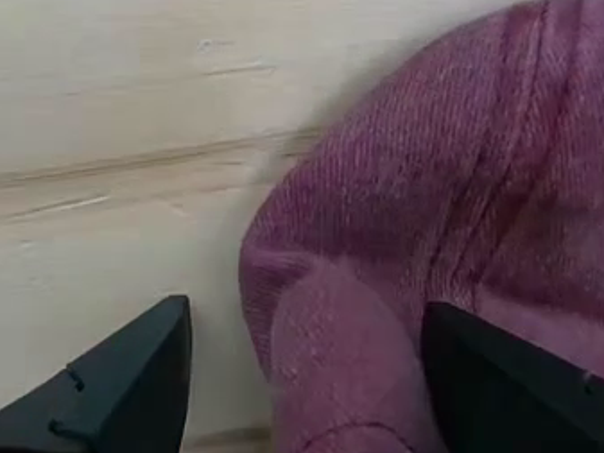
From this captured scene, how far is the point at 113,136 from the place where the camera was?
100 mm

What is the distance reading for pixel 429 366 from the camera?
0.340 ft

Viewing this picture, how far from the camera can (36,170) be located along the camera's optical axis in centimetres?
9.8

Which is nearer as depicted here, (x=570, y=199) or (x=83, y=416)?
(x=83, y=416)

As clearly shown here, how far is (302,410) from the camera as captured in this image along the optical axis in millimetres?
93

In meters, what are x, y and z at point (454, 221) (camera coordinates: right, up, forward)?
(0.028, 0.001, 0.111)

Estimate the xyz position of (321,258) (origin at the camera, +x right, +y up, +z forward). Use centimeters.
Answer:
(0.3, -0.6, 10.6)

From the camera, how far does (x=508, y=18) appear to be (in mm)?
110

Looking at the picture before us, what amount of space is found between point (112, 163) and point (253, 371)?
0.048 meters

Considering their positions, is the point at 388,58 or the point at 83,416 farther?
the point at 388,58

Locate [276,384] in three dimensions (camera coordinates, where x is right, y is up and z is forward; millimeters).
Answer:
(-4, -26, 97)

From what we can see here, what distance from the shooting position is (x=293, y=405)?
94mm

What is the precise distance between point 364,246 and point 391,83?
30 millimetres

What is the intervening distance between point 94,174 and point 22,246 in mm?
18

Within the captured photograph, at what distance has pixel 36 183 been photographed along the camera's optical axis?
0.098m

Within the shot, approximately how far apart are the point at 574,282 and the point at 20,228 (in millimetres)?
103

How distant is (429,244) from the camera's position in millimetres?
111

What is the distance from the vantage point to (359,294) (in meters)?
0.105

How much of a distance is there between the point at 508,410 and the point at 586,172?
0.174 feet

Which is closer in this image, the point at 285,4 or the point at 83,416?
the point at 83,416

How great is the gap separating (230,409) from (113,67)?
0.222 feet
